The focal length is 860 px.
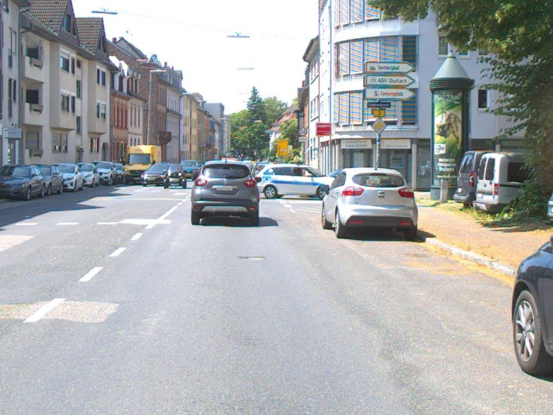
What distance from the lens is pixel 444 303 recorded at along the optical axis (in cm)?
993

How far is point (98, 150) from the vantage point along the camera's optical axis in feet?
249

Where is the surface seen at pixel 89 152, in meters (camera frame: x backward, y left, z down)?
(-71.87, 15.63, -4.34)

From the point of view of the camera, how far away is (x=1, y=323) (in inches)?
322

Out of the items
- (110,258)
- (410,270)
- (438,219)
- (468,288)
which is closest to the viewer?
(468,288)

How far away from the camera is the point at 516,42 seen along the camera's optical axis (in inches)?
755

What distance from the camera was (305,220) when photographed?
24248 millimetres

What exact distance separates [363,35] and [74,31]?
84.5 ft

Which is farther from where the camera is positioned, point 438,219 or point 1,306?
point 438,219

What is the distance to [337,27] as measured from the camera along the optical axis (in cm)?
5057

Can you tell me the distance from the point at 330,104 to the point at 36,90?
65.9ft

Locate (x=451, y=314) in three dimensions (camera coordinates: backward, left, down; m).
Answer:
(-9.22, -1.84, 1.07)

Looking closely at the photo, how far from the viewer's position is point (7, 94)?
49435 mm

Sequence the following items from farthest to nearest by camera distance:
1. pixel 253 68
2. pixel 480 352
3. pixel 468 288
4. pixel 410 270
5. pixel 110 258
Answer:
pixel 253 68 → pixel 110 258 → pixel 410 270 → pixel 468 288 → pixel 480 352

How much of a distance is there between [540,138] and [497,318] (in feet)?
42.6

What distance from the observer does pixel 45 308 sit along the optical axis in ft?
29.6

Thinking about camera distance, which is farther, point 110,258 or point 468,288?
point 110,258

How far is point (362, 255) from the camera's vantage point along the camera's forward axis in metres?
15.2

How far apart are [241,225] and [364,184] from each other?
13.7 ft

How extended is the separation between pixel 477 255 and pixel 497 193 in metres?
8.22

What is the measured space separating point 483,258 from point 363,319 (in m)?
6.11

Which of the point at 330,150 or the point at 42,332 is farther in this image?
the point at 330,150

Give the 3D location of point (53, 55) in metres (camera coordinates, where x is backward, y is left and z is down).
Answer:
(-59.67, 15.55, -10.08)
